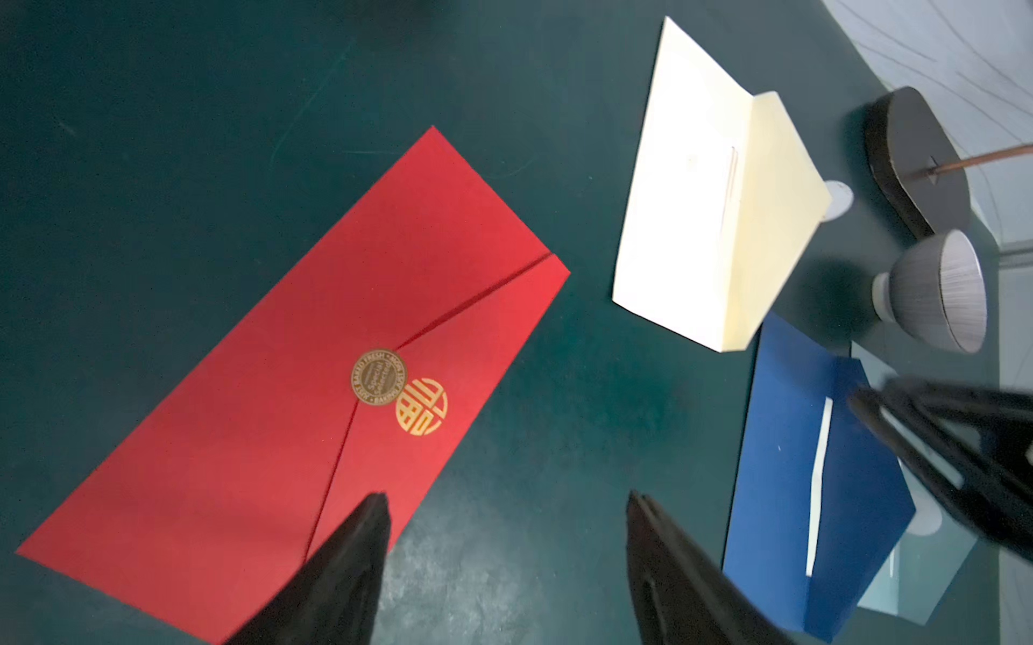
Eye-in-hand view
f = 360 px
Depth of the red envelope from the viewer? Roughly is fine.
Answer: Roughly 0.15 metres.
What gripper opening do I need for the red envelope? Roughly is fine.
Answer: Roughly 0.11 metres.
